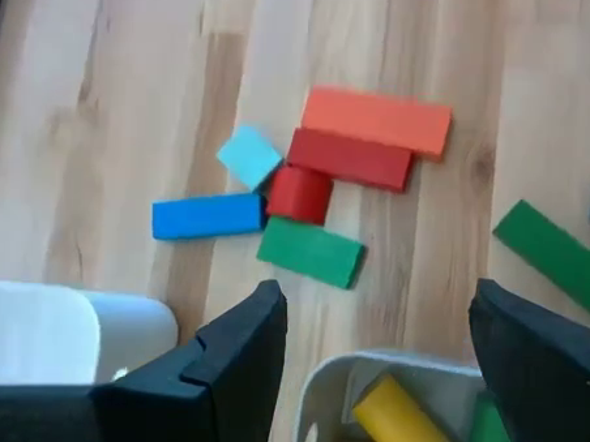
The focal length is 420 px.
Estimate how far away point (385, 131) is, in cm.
25.6
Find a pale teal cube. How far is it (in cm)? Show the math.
Location: (248, 155)
Opposite edges: (235, 177), (266, 137)
Size in pixels = √((266 - 235)² + (177 - 137)²) = 51 px
Actual size ≈ 3.2 cm
Distance from the camera = focal length × actual size / size in pixels = 420 × 3.2 / 51 = 26.4 cm
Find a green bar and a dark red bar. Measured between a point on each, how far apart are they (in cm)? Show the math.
Green bar: at (312, 252), depth ≈ 25.4 cm
Dark red bar: at (350, 157), depth ≈ 25.8 cm
Offset in the image plane ≈ 6.2 cm
Depth offset = 25.8 - 25.4 = 0.4 cm
Straight-line distance = √(offset in the image plane² + depth offset²) = √(6.2² + 0.4²) = 6.2 cm
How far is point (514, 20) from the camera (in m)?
0.266
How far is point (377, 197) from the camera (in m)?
0.267
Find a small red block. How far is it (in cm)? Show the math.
Location: (299, 194)
Opposite edges: (271, 188), (328, 200)
Size in pixels = √((328 - 271)² + (200 - 188)²) = 58 px
Actual size ≈ 3.6 cm
Distance from the camera = focal length × actual size / size in pixels = 420 × 3.6 / 58 = 26.1 cm
